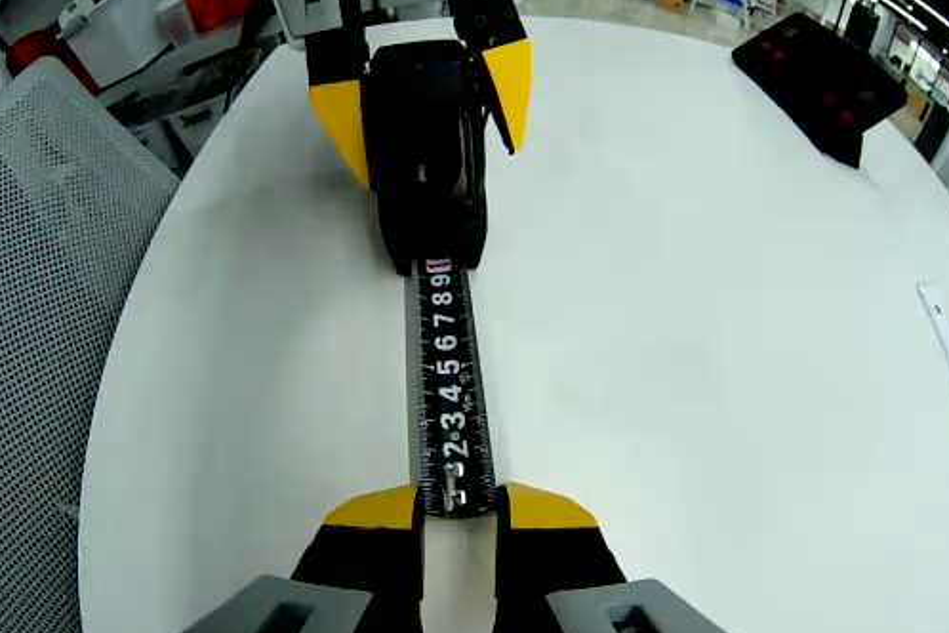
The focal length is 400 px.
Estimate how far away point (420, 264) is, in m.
0.171
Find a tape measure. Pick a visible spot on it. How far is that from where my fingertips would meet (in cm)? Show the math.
Where the fingertips would meet: at (474, 470), depth: about 12.5 cm
Tape measure: at (450, 410), depth: about 13.2 cm
Ahead = object depth - fingertip depth = 13.2 - 12.5 = 0.7 cm
Right of the fingertips: about -0.8 cm
Down from the fingertips: about -2.0 cm
Distance = sqrt(ahead^2 + right^2 + down^2) = sqrt(0.7^2 + (-0.8)^2 + (-2.0)^2) = 2.3 cm
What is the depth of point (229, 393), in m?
0.148
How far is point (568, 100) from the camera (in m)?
0.273
